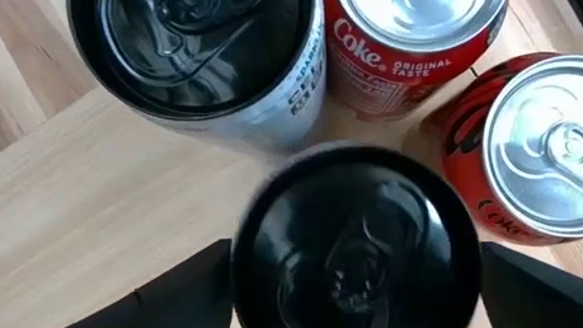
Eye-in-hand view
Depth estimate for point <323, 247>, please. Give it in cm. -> Roughly 9.0 centimetres from the viewpoint.
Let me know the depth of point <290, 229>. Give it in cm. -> Roughly 9.2 centimetres from the viewpoint.
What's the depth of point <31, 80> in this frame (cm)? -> That's 31.2 centimetres.
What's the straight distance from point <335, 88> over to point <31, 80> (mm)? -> Roughly 239 millimetres.
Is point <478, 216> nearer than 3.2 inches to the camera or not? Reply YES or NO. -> NO
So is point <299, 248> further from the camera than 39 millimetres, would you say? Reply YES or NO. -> YES
